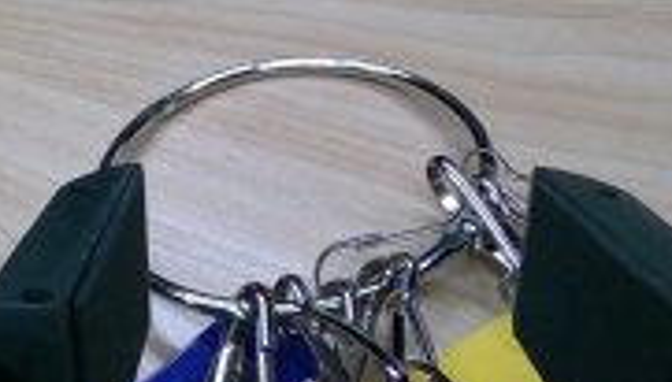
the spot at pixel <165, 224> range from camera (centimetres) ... 18
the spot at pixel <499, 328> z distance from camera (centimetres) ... 15
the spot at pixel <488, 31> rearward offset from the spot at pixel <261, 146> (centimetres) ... 3
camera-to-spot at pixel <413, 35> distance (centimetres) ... 22
